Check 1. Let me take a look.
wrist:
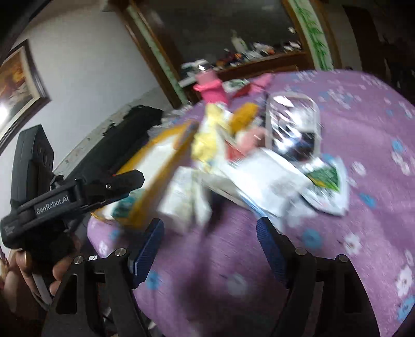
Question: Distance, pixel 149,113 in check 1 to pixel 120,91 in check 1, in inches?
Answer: 17.2 in

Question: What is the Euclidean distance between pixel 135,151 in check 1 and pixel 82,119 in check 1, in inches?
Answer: 25.0 in

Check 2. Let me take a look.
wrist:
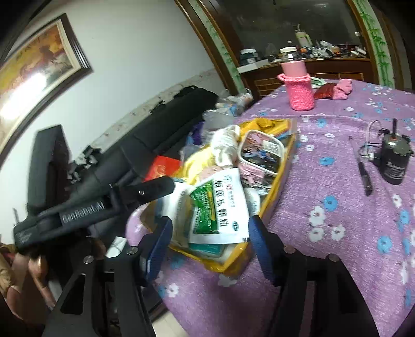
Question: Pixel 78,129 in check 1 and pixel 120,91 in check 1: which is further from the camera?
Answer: pixel 120,91 in check 1

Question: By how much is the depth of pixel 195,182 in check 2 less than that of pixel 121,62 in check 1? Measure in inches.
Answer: 37.4 in

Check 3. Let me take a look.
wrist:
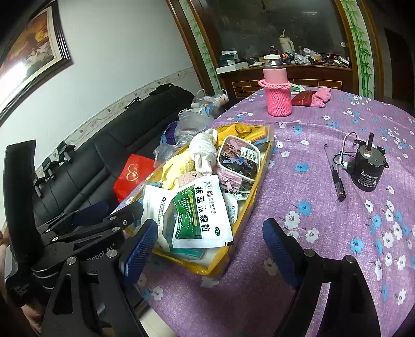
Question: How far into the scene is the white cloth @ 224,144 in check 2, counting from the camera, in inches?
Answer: 8.3 in

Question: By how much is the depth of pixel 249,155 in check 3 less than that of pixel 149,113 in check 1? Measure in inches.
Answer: 45.3 in

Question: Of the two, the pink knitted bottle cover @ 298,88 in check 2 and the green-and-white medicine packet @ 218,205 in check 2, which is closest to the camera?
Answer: the green-and-white medicine packet

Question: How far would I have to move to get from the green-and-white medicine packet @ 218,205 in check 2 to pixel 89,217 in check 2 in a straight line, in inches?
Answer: 4.7 in

